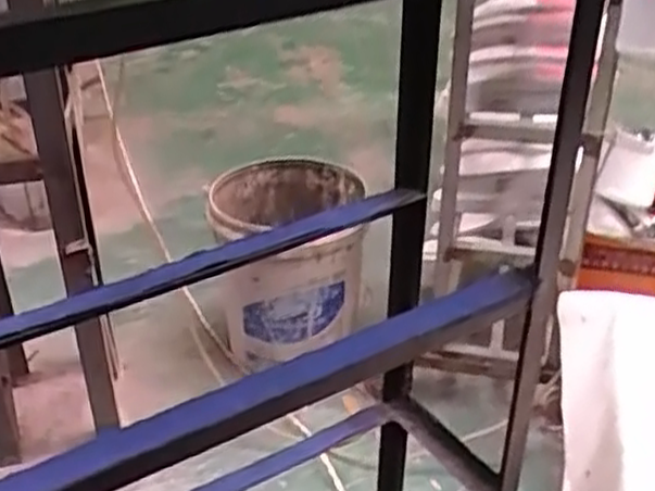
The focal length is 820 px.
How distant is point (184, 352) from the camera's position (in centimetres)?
177.9

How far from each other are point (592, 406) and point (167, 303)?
0.834m

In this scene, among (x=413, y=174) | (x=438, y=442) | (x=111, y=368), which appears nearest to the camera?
(x=413, y=174)

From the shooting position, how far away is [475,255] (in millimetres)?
1437

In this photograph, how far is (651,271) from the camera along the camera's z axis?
150.8cm

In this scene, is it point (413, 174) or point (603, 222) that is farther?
point (603, 222)

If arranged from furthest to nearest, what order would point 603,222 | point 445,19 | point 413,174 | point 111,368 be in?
point 111,368, point 603,222, point 445,19, point 413,174

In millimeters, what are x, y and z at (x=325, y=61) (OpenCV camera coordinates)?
(-8, -633, 2823)

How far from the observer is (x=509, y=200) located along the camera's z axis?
57.88 inches

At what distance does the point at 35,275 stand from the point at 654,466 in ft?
5.422

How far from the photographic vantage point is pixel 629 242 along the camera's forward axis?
1.484 meters

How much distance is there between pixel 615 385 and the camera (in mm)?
1176

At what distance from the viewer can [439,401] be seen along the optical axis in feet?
5.253

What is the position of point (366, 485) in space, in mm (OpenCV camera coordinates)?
(68, 420, 1443)

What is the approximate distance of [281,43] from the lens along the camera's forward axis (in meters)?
2.615

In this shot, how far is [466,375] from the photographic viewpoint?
1.612m

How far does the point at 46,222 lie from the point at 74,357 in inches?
24.52

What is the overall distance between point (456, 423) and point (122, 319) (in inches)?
28.33

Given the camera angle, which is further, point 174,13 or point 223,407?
point 223,407

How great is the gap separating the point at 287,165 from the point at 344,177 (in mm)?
149

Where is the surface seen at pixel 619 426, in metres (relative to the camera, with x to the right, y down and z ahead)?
(0.374, 0.232, 1.072)

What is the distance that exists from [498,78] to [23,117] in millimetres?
774
